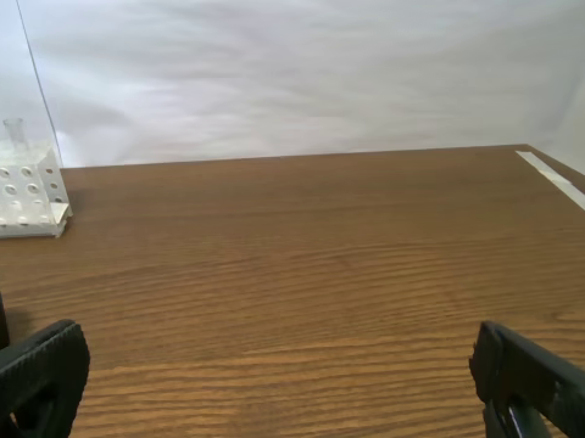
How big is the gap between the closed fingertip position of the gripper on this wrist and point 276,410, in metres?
0.20

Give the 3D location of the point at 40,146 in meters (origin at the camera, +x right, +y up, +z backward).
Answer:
(-0.272, 0.078, -0.420)

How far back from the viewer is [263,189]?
54.5cm

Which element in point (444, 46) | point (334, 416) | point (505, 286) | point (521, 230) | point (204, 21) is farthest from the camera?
point (444, 46)

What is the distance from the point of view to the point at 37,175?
392 millimetres

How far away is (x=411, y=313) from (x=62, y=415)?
31.1 centimetres

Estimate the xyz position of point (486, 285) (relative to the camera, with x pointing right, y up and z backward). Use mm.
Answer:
(188, -65, -389)

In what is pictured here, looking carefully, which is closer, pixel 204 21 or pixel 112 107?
pixel 204 21

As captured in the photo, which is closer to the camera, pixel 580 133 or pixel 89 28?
pixel 89 28

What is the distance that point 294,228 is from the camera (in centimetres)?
46.4

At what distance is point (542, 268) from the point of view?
1.364 ft

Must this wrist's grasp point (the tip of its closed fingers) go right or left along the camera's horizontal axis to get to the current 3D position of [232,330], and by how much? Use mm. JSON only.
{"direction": "left", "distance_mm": 48}

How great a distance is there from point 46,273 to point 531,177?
654mm

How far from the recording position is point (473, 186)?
1.882 ft

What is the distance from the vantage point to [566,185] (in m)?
0.59

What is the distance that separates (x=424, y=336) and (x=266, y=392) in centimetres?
13.9

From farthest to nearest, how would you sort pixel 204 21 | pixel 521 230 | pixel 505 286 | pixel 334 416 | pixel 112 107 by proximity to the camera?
pixel 112 107, pixel 204 21, pixel 521 230, pixel 505 286, pixel 334 416

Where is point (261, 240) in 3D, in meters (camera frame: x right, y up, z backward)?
(-0.035, -0.024, -0.439)

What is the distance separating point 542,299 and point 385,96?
37.7 cm

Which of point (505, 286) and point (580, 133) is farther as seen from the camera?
point (580, 133)

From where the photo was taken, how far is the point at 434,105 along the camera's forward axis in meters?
0.65

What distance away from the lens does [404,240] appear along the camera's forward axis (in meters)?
0.45

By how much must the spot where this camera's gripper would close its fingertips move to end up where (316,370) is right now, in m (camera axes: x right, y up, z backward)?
(0.020, -0.084, -0.199)

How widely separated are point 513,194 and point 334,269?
0.32 m

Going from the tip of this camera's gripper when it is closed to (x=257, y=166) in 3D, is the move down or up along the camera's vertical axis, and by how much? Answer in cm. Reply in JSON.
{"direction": "up", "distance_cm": 11.0}

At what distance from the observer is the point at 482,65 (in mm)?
629

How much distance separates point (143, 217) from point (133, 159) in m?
0.17
